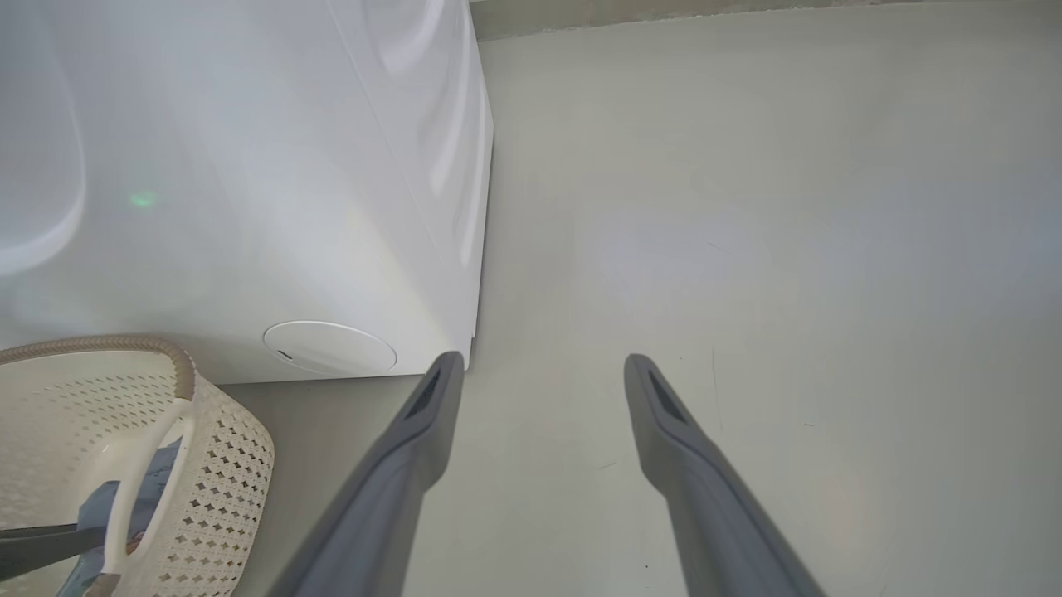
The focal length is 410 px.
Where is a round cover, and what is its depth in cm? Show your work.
Pixel: (329, 347)
Edges: (263, 337), (396, 359)
Size in pixels = sqrt((396 - 263)^2 + (359 - 337)^2) = 135 px
Physical size ≈ 11.0 cm
Depth = focal length * physical size / size in pixels = 410 * 11.0 / 135 = 33.4 cm
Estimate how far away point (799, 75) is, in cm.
61.0
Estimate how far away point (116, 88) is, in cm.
15.3
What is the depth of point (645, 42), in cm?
72.0
